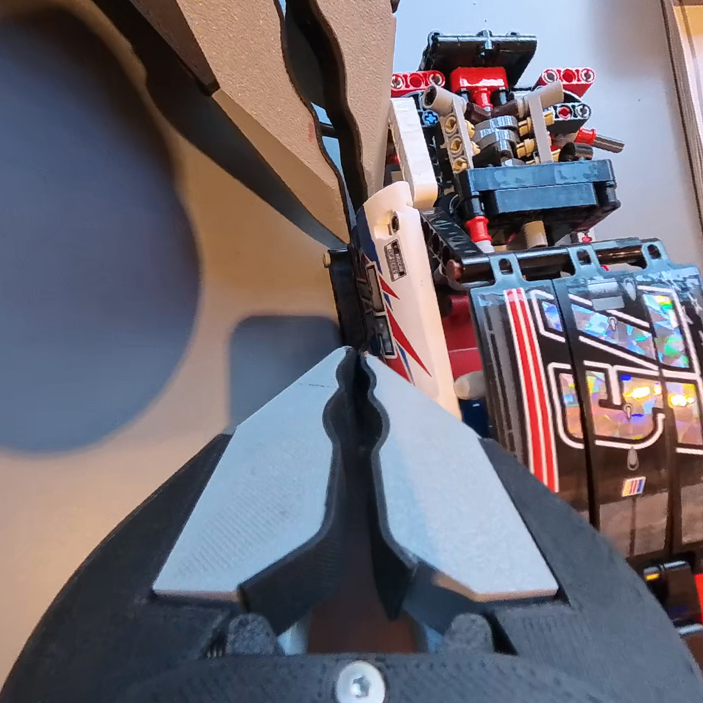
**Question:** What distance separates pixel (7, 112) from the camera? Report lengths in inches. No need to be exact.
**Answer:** 7 inches

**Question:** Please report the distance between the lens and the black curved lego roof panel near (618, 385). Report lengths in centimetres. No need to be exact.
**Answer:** 11 centimetres

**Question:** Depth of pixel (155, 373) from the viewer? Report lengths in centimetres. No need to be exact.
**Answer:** 17 centimetres

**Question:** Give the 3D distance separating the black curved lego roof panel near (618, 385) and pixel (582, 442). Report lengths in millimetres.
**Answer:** 19 millimetres

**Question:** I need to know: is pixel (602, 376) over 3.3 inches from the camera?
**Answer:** Yes

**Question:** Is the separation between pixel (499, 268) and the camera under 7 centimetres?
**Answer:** No

